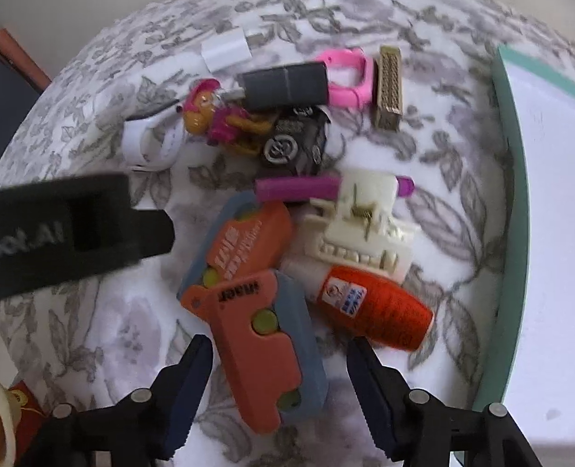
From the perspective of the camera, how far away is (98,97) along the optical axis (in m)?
0.277

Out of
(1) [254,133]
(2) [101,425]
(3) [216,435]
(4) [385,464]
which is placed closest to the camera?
(2) [101,425]

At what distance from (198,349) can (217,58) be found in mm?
242

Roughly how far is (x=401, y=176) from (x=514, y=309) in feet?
0.291

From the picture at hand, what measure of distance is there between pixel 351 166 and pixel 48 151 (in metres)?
0.401

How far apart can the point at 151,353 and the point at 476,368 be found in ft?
0.602

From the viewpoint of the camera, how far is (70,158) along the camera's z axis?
255 millimetres

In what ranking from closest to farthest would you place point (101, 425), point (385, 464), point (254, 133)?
point (101, 425) → point (385, 464) → point (254, 133)

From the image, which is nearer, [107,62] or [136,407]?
[136,407]

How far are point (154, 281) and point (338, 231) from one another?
0.123 meters

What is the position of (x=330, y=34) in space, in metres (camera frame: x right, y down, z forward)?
(0.042, -0.193, 0.225)

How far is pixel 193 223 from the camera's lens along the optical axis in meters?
0.175

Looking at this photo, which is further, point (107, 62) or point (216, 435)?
point (107, 62)

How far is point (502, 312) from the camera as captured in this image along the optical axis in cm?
10.9

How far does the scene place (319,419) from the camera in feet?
0.384

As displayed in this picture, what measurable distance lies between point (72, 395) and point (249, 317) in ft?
0.581

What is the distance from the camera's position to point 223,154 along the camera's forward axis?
0.191 metres

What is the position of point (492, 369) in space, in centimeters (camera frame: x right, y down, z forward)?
(9.7, 6.0, 9.6)

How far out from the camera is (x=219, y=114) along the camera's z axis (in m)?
0.159

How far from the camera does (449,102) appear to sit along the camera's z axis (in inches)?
6.70

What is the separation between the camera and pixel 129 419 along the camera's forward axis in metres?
0.057

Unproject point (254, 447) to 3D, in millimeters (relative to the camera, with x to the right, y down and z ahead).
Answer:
(-16, 109, 116)

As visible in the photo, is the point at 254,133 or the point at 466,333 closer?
the point at 466,333
